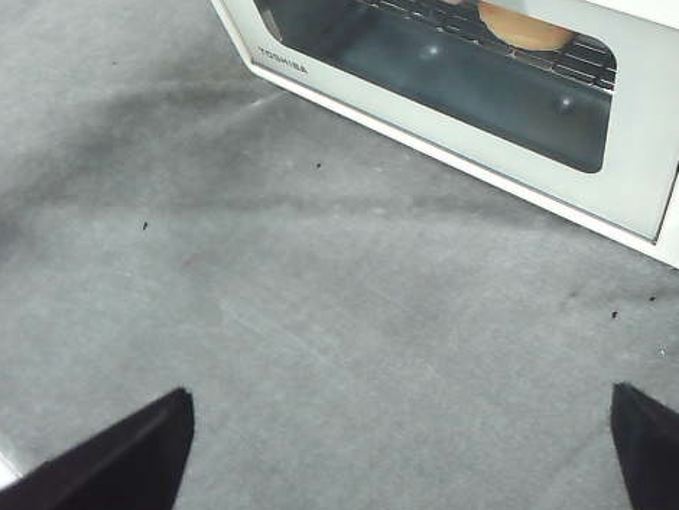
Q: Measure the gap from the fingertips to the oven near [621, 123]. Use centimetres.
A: 20.0
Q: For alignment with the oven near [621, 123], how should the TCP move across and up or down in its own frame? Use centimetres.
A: 9.3 right, 2.2 up
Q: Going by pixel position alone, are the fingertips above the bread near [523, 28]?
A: no
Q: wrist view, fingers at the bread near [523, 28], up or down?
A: up
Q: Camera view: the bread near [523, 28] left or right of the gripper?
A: right
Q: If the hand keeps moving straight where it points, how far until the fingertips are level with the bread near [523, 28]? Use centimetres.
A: 22.7
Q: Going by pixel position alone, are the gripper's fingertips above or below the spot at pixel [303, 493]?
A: above
